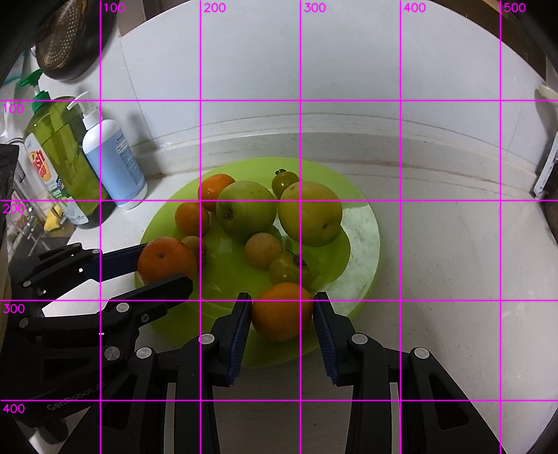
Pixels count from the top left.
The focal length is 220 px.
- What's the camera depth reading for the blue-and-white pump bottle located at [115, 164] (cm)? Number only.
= 20.1
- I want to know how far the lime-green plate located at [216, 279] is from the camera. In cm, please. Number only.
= 16.6
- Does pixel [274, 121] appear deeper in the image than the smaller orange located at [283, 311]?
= Yes
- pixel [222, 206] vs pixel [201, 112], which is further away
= pixel [201, 112]
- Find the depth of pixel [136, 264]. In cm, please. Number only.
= 12.9
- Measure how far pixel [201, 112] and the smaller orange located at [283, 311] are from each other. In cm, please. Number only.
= 26.4
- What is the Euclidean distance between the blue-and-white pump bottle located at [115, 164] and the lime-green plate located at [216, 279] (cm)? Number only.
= 20.7
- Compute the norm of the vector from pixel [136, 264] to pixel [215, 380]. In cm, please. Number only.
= 10.9
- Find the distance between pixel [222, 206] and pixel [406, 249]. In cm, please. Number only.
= 16.2
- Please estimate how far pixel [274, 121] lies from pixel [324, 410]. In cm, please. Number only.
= 29.3
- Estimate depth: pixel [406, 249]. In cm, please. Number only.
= 17.0
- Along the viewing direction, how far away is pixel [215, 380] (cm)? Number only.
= 6.3
